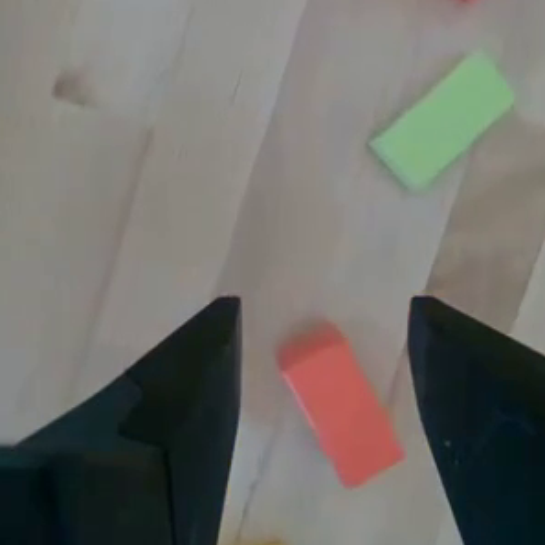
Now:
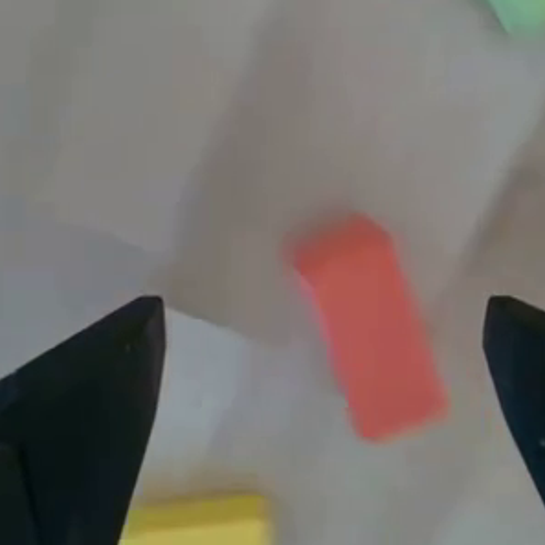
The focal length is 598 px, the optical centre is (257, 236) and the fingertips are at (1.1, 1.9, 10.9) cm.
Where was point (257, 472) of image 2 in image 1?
[280, 529]
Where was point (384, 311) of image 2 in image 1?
[344, 392]
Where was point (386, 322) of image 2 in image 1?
[347, 400]
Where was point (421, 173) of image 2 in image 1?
[363, 290]
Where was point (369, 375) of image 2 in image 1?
[342, 439]
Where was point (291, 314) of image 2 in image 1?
[287, 402]
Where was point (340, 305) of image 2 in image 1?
[314, 392]
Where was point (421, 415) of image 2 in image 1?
[386, 466]
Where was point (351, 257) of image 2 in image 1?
[320, 356]
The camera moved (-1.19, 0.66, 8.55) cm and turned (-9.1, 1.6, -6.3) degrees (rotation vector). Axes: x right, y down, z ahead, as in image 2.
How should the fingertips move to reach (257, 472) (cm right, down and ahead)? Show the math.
In image 1: (280, 529)
Lens distortion: small
With the camera's turn undone = (280, 529) rotated by (9.1, -1.6, 6.3) degrees = (237, 419)
Shift in y = 419 - 472 = -53 px
Pixels from centre = 419 - 236 = 183 px
Depth = (focal length × move down - pixels from centre × move ahead) / shift = (598 × 0.66 - 183 × 8.55) / (-53) = (394.68 - 1564.65) / (-53) = -1169.97 / (-53) = 22.1 cm
Right of the camera = (x - centre x) × depth / focal length = (257 - 257) × 22.1 / 598 = 0.0 cm
Down from the camera = (y - centre y) × depth / focal length = (472 - 236) × 22.1 / 598 = 8.7 cm
From the fingertips = (right, down, depth) - fingertips = (0.0, 8.7, 22.1) - (1.1, 1.9, 10.9) = (-1.1, 6.8, 11.2) cm
Between the fingers? no
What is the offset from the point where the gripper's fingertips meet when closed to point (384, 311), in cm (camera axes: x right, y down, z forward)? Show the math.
In image 1: (344, 392)
Lens distortion: small
With the camera's turn undone = (344, 392) rotated by (9.1, -1.6, 6.3) degrees = (313, 301)
Shift in x = 313 - 384 = -71 px
Pixels from centre = 313 - 257 = 56 px
Depth = (focal length × move right - pixels from centre × move ahead) / shift = (598 × (-1.19) - 56 × 8.55) / (-71) = (-711.62 - 478.8) / (-71) = -1190.42 / (-71) = 16.8 cm
Right of the camera = (x - centre x) × depth / focal length = (384 - 257) × 16.8 / 598 = 3.6 cm
Down from the camera = (y - centre y) × depth / focal length = (311 - 236) × 16.8 / 598 = 2.1 cm
From the fingertips = (right, down, depth) - fingertips = (3.6, 2.1, 16.8) - (1.1, 1.9, 10.9) = (2.5, 0.2, 5.9) cm
Between the fingers? no
